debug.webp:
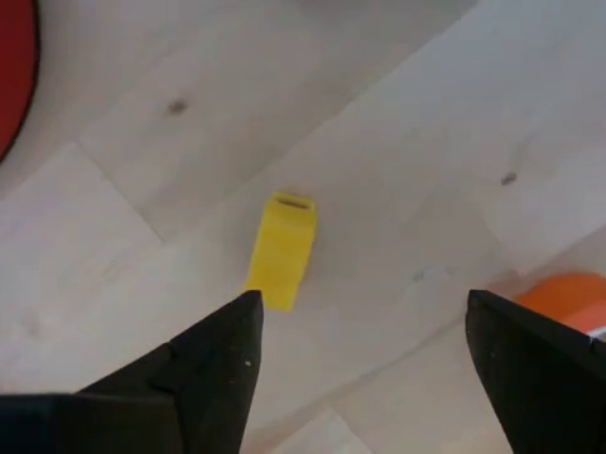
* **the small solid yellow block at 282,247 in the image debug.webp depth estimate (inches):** 4.8
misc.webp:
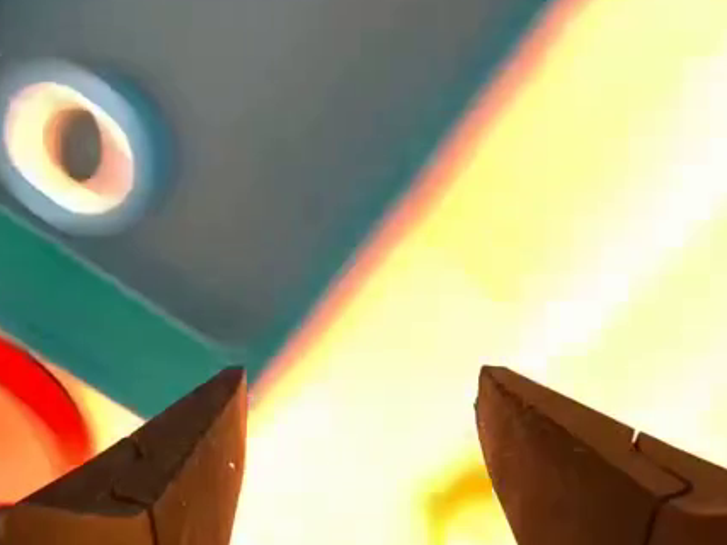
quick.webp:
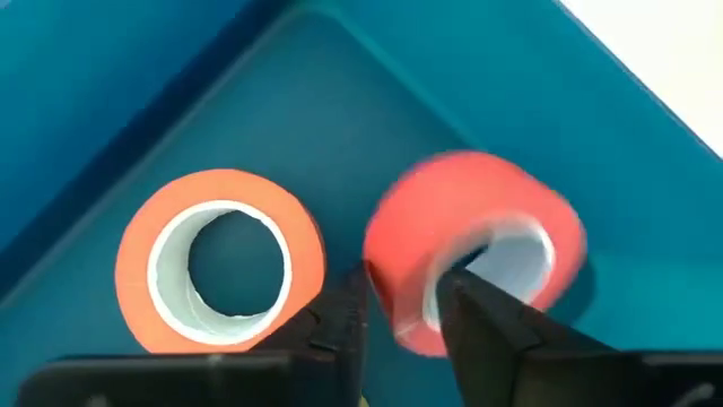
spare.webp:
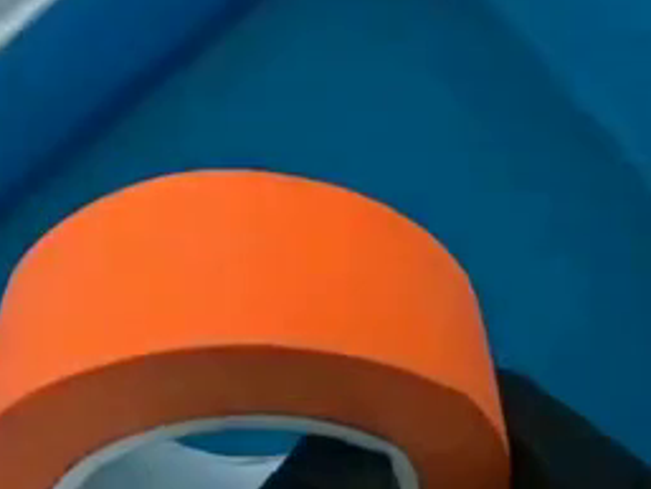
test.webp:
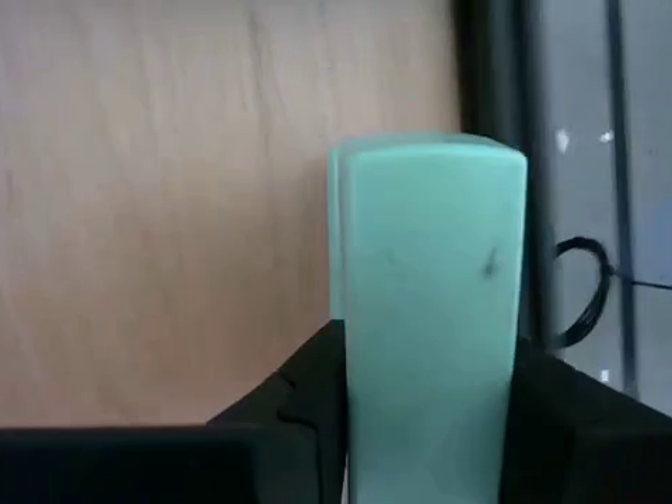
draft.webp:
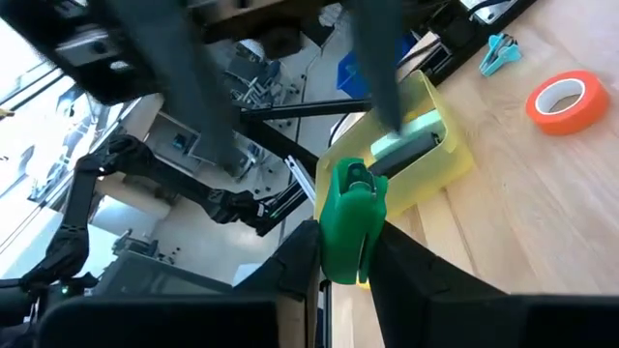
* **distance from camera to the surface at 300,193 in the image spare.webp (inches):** 3.4
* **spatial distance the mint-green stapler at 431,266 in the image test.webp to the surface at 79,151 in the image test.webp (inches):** 3.5
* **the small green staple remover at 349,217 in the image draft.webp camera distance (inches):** 3.3
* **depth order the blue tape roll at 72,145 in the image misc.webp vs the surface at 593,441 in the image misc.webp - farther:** blue tape roll at 72,145 in the image misc.webp
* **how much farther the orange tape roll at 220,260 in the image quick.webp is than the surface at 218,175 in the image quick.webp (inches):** 0.9
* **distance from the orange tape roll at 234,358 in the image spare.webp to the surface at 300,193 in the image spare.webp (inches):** 0.9
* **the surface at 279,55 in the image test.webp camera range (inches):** 5.0
